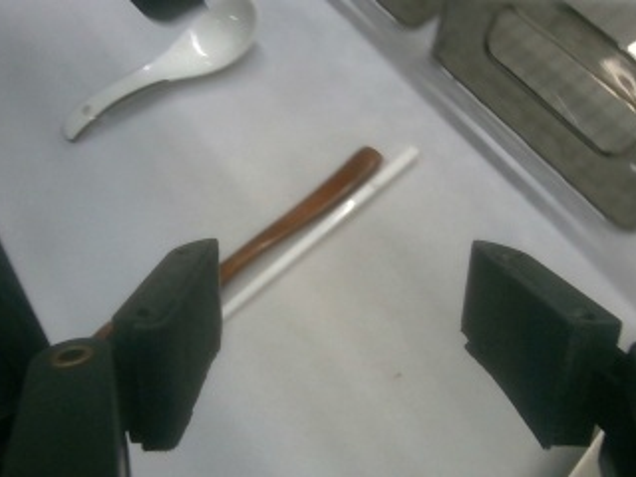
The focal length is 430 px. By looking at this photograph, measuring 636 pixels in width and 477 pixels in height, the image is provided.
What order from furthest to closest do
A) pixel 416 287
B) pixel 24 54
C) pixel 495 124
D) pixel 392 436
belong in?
pixel 24 54, pixel 495 124, pixel 416 287, pixel 392 436

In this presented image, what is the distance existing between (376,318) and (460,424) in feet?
0.193

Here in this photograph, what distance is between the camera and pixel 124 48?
0.881 feet

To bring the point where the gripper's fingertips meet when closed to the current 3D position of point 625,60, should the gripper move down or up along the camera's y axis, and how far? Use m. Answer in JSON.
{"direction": "up", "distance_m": 0.076}

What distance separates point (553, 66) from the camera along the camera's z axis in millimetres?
193

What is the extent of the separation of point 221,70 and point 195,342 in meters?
0.223

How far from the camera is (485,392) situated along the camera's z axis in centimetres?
19.8

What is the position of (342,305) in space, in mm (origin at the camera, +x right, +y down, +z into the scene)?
(12, 33, 213)

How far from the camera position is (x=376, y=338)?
8.15 inches

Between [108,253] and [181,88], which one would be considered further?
[181,88]

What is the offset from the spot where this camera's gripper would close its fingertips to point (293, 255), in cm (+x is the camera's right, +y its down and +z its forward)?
(-1.8, 0.0, 10.9)

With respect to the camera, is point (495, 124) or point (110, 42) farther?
point (110, 42)

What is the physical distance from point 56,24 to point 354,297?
26.3 centimetres

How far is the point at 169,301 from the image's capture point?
71mm

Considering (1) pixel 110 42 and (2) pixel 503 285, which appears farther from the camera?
(1) pixel 110 42

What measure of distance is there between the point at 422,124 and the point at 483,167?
0.042m

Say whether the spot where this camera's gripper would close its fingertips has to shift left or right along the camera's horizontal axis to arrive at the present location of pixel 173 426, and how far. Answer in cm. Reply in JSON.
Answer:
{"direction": "left", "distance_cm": 2.8}

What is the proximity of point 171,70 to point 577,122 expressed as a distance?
0.706 ft

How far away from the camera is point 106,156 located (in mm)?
243

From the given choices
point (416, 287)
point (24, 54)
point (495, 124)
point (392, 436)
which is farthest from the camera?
point (24, 54)

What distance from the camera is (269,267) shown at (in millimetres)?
220

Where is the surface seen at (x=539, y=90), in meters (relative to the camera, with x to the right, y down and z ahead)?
(0.105, -0.070, 0.207)

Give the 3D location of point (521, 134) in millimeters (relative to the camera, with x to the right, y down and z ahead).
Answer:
(109, -56, 235)

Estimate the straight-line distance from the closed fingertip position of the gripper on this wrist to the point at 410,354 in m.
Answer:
0.110

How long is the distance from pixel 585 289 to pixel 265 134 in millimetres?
183

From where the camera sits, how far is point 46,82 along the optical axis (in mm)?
262

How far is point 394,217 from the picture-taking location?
0.227 metres
